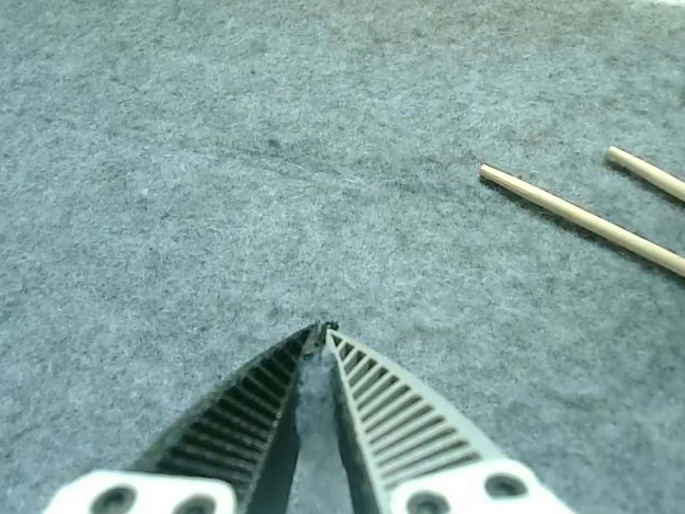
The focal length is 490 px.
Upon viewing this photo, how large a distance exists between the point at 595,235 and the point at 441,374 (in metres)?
0.078

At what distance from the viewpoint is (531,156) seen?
202 mm

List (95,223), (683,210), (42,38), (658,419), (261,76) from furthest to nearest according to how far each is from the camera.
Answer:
(42,38), (261,76), (95,223), (683,210), (658,419)

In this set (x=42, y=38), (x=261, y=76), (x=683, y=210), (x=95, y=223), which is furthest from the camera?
(x=42, y=38)

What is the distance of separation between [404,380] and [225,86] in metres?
0.192

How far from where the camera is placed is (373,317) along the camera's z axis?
6.97 inches

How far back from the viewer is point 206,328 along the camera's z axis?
0.183m

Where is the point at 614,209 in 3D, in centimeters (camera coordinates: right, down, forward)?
(10.2, -1.8, 18.6)

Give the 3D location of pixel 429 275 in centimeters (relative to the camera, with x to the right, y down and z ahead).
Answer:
(3.2, 0.7, 18.2)

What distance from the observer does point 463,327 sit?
172mm

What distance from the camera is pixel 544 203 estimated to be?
0.188 m

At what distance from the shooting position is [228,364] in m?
0.175

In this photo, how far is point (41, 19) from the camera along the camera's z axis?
290mm

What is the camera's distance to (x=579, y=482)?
0.146 metres

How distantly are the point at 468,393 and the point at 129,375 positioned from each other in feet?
0.389

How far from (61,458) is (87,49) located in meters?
0.212

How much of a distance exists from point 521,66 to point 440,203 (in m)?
0.084

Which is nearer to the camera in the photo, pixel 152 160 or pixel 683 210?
pixel 683 210

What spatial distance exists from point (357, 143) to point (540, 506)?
0.559 feet

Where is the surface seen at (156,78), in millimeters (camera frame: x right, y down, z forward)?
(-94, -90, 252)

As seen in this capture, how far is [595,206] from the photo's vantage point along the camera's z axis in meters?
0.188

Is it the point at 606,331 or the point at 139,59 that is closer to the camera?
the point at 606,331

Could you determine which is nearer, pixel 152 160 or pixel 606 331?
pixel 606 331
